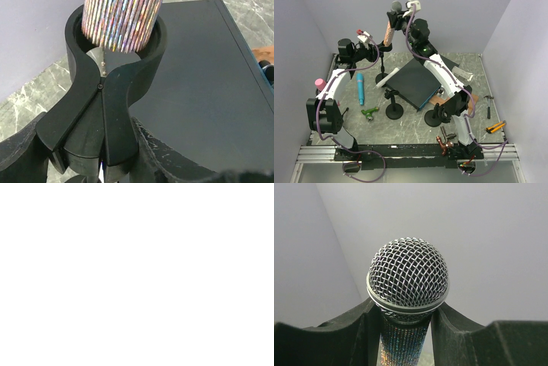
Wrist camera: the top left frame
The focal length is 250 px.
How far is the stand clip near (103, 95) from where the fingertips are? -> About 1.3 in
